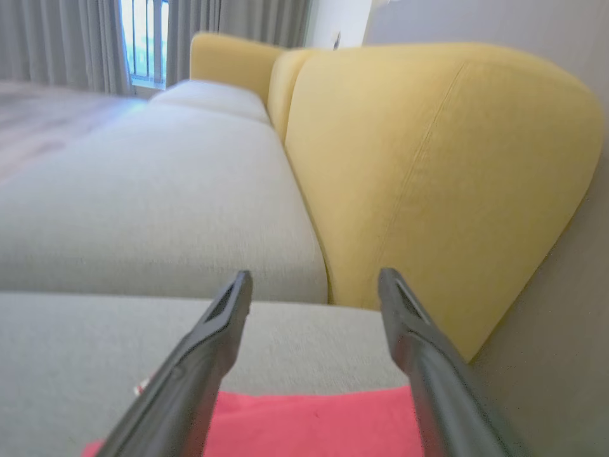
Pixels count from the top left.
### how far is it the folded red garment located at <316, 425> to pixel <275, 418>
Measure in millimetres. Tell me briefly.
Roughly 26 mm in a straight line.

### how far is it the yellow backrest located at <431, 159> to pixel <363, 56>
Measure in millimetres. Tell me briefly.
Roughly 395 mm in a straight line.

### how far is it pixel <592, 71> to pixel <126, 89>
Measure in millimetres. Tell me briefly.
Roughly 3542 mm in a straight line.

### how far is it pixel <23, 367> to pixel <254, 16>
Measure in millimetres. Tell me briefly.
Roughly 3474 mm in a straight line.

